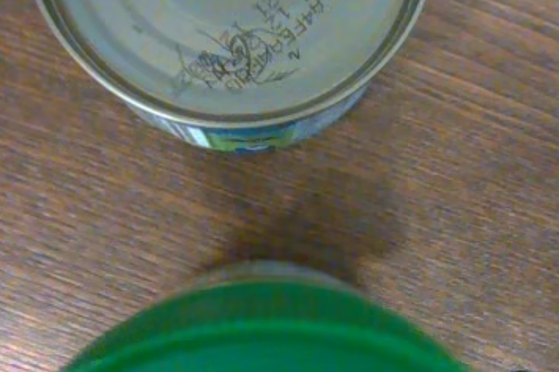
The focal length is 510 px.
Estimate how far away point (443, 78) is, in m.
0.13
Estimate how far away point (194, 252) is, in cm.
12.7
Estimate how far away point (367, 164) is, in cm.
13.1
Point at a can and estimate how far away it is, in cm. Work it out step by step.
Position in the image: (238, 32)
Edges: (63, 44), (400, 44)
Size in the image = 400 - 63 = 337 px
True size ≈ 6.3 cm
Depth = focal length * true size / size in the image = 510 * 6.3 / 337 = 9.5 cm
